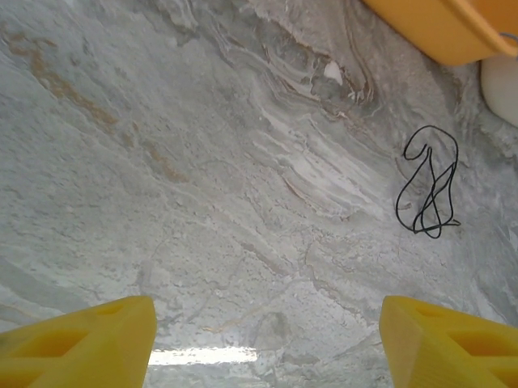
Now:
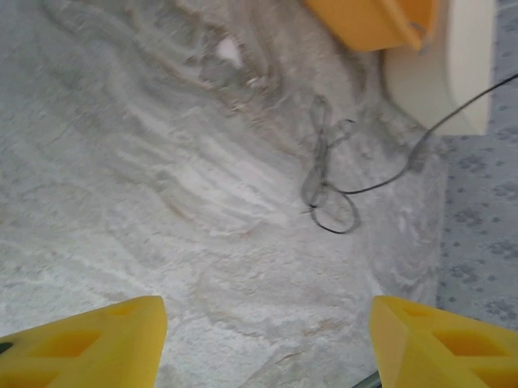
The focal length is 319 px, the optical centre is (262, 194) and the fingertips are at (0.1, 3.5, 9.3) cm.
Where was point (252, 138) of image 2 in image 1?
[351, 140]
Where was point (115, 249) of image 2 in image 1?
[250, 212]
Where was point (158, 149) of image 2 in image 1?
[280, 143]
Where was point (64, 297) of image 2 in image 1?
[217, 238]
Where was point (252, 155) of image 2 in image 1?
[351, 154]
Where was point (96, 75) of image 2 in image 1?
[244, 91]
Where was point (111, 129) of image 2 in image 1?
[251, 127]
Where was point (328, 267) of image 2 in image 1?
[425, 266]
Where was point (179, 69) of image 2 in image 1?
[296, 86]
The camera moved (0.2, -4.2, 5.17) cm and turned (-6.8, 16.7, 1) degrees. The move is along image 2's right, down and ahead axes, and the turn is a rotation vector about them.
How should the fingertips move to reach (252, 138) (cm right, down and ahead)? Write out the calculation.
In image 1: (351, 140)
Lens distortion: small
Without the rotation = (351, 140) rotated by (6.8, -16.7, -1) degrees = (256, 102)
Disparity in y = 102 − 138 = -36 px
Pixels from centre = 102 − 194 = -92 px
Depth = (focal length × move down − pixels from centre × move ahead) ÷ disparity = (319 × (-4.2) − (-92) × 5.17) ÷ (-36) = (-1339.8 − (-475.64)) ÷ (-36) = -864.16 ÷ (-36) = 24.0 cm
Right of the camera = (x − centre x) × depth ÷ focal length = (252 − 262) × 24.0 ÷ 319 = -0.8 cm
Down from the camera = (y − centre y) × depth ÷ focal length = (138 − 194) × 24.0 ÷ 319 = -4.2 cm
From the fingertips = (right, down, depth) − fingertips = (-0.8, -4.2, 24.0) − (0.1, 3.5, 9.3) = (-0.9, -7.7, 14.7) cm
Between the fingers? no
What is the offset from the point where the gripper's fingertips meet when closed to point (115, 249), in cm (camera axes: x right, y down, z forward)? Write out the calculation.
In image 1: (250, 212)
Lens distortion: small
Without the rotation = (250, 212) rotated by (6.8, -16.7, -1) degrees = (153, 175)
Disparity in y = 175 − 249 = -74 px
Pixels from centre = 175 − 194 = -19 px
Depth = (focal length × move down − pixels from centre × move ahead) ÷ disparity = (319 × (-4.2) − (-19) × 5.17) ÷ (-74) = (-1339.8 − (-98.23)) ÷ (-74) = -1241.57 ÷ (-74) = 16.8 cm
Right of the camera = (x − centre x) × depth ÷ focal length = (115 − 262) × 16.8 ÷ 319 = -7.7 cm
Down from the camera = (y − centre y) × depth ÷ focal length = (249 − 194) × 16.8 ÷ 319 = 2.9 cm
From the fingertips = (right, down, depth) − fingertips = (-7.7, 2.9, 16.8) − (0.1, 3.5, 9.3) = (-7.8, -0.6, 7.5) cm
Between the fingers? no
